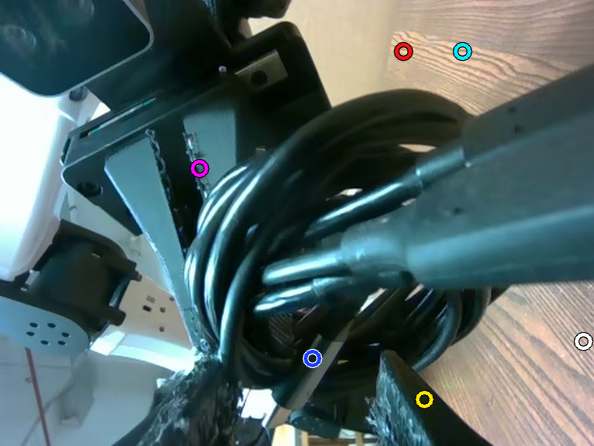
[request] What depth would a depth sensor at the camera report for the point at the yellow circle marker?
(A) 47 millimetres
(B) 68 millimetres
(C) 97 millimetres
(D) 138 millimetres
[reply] B
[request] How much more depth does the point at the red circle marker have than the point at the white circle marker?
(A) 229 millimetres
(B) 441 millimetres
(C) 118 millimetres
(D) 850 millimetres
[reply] B
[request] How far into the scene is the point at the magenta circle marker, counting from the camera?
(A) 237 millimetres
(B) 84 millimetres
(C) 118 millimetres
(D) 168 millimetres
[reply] C
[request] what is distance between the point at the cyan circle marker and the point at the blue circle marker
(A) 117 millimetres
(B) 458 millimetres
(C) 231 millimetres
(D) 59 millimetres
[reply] B
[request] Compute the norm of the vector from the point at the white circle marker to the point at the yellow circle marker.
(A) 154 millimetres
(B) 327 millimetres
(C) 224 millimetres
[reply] C
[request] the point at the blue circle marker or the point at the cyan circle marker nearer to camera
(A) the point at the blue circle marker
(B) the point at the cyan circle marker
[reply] A
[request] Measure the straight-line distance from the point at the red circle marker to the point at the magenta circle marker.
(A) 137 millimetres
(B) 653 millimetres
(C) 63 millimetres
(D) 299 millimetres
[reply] B
